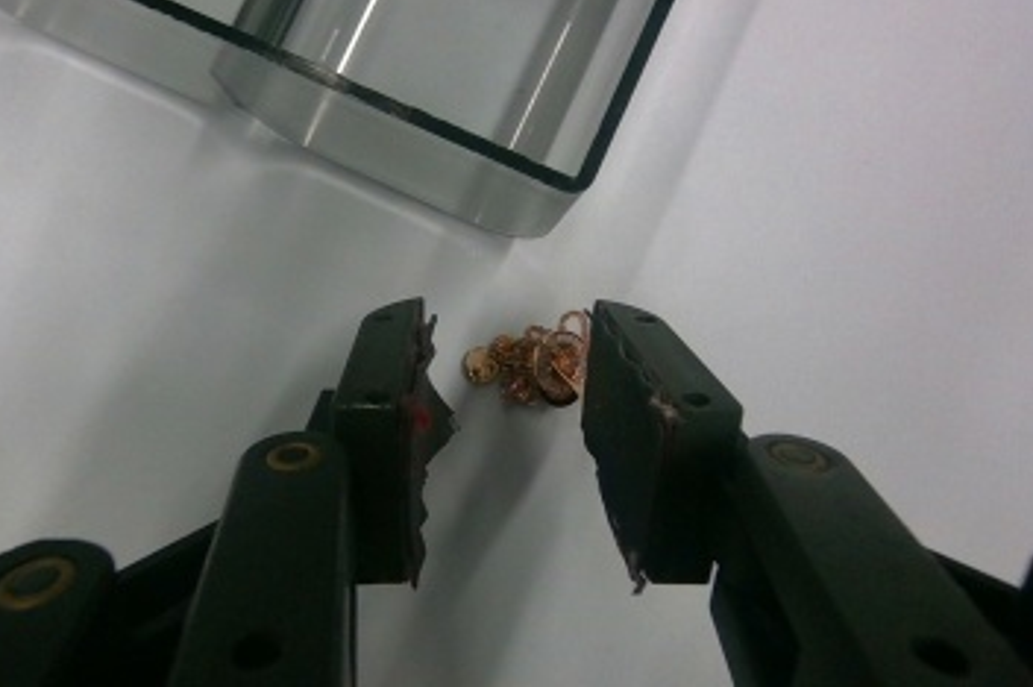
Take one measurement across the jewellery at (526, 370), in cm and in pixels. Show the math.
True size ≈ 1.4 cm
Opposite edges: (526, 330), (526, 403)
Size in the image = 403 - 330 = 73 px
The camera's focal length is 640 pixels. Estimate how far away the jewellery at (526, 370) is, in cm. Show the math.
Depth = focal length · true size / size in the image = 640 · 1.4 / 73 = 12.3 cm
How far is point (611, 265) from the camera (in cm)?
12.8
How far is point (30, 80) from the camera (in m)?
0.129
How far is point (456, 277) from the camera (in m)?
0.128
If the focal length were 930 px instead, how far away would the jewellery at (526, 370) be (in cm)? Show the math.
Depth = focal length · true size / size in the image = 930 · 1.4 / 73 = 17.8 cm
